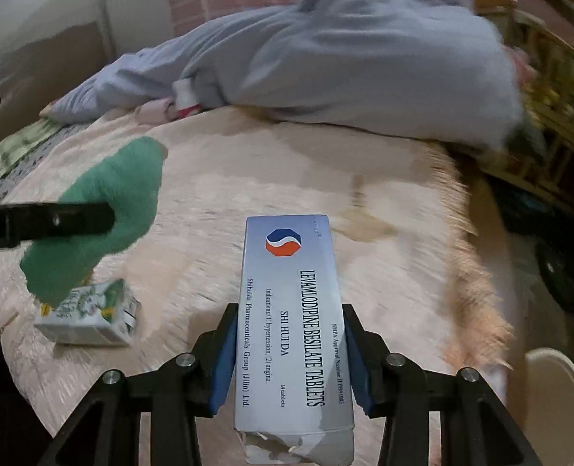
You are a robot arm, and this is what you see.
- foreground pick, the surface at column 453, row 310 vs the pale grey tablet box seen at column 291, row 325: The pale grey tablet box seen at column 291, row 325.
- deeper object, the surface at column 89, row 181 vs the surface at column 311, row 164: The surface at column 311, row 164.
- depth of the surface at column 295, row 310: 9 cm.
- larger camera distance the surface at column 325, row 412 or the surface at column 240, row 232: The surface at column 240, row 232.
